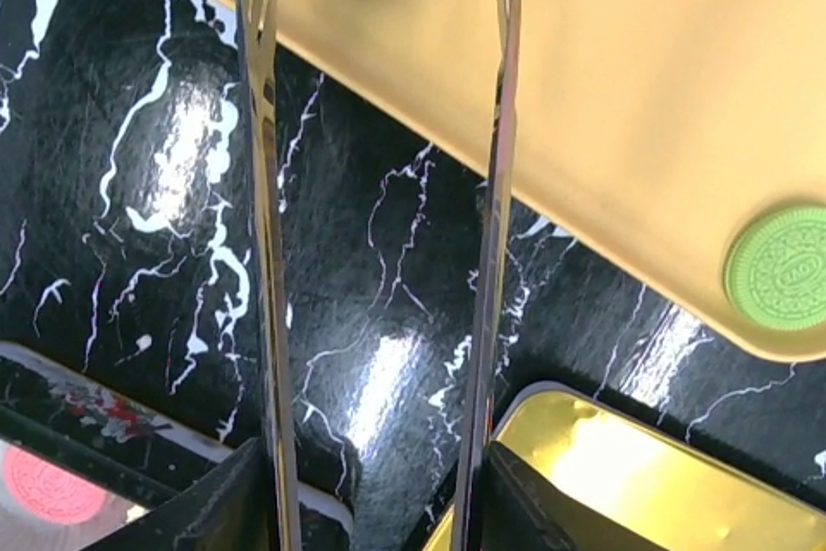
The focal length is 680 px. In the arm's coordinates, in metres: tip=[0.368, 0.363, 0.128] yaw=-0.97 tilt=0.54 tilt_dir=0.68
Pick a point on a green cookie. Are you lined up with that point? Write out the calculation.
Green cookie: at (795, 267)
Where the gripper would land: (390, 318)
Offset right in the picture ~ 0.143 m
Offset up in the picture ~ 0.022 m
Picture right, in the arm's axes = (cos(yaw), sin(yaw)) = (cos(-0.97), sin(-0.97)) = (0.565, -0.825)
Picture up, in the arm's axes = (-sin(yaw), cos(yaw)) = (0.825, 0.565)
Move = offset right * picture right + offset up * picture up = 0.143 * (0.565, -0.825) + 0.022 * (0.825, 0.565) = (0.099, -0.106) m
Goal = tip + move = (0.368, 0.363) + (0.099, -0.106) = (0.467, 0.257) m
Distance to move = sqrt(0.099**2 + (-0.106)**2) = 0.145 m
Lined up (within 0.02 m)? 0.145 >= 0.02, so no
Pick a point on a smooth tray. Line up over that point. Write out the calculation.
Smooth tray: at (649, 102)
Where the gripper would land: (390, 318)
Offset right in the picture ~ 0.087 m
Offset up in the picture ~ 0.076 m
Picture right, in the arm's axes = (cos(yaw), sin(yaw)) = (cos(-0.97), sin(-0.97)) = (0.565, -0.825)
Picture up, in the arm's axes = (-sin(yaw), cos(yaw)) = (0.825, 0.565)
Move = offset right * picture right + offset up * picture up = 0.087 * (0.565, -0.825) + 0.076 * (0.825, 0.565) = (0.112, -0.029) m
Goal = tip + move = (0.368, 0.363) + (0.112, -0.029) = (0.480, 0.334) m
Distance to move = sqrt(0.112**2 + (-0.029)**2) = 0.116 m
Lined up before the move (within 0.02 m)? 0.116 >= 0.02, so no
